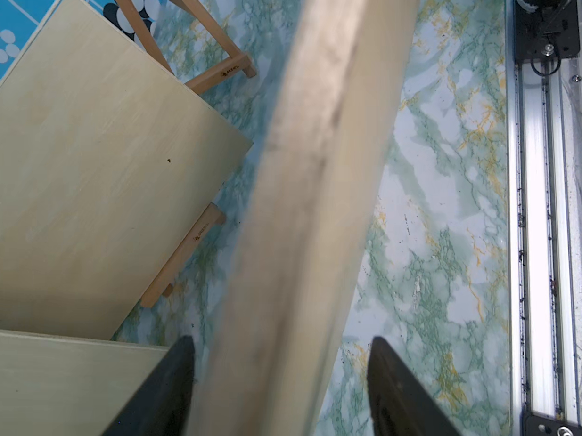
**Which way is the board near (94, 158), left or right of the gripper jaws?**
Going by the photo, left.

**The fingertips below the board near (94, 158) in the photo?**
Yes.

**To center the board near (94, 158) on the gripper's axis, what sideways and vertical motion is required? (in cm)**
Move 24.4 centimetres left and 8.6 centimetres down.

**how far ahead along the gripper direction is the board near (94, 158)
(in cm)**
That'd be 33.0 centimetres.

